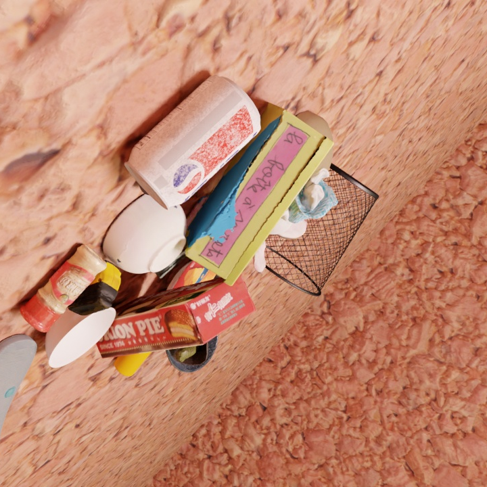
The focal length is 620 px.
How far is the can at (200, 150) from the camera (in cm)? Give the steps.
Edges: (142, 190), (245, 93)
Real span ≈ 14.8 cm
Apparent span = sqrt((245 - 142)^2 + (190 - 93)^2) = 141 px
Distance from the camera = focal length * real span / apparent span = 620 * 14.8 / 141 = 65.1 cm
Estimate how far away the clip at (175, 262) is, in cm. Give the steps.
Edges: (184, 249), (157, 277)
Real span ≈ 6.0 cm
Apparent span = sqrt((184 - 157)^2 + (277 - 249)^2) = 39 px
Distance from the camera = focal length * real span / apparent span = 620 * 6.0 / 39 = 95.4 cm
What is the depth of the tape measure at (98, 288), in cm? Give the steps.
Edges: (120, 270), (81, 315)
Real span ≈ 7.2 cm
Apparent span = sqrt((120 - 81)^2 + (315 - 270)^2) = 60 px
Distance from the camera = focal length * real span / apparent span = 620 * 7.2 / 60 = 74.4 cm
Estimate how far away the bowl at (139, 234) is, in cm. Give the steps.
Edges: (102, 241), (186, 241)
Real span ≈ 10.5 cm
Apparent span = 186 - 102 = 84 px
Distance from the camera = focal length * real span / apparent span = 620 * 10.5 / 84 = 77.5 cm
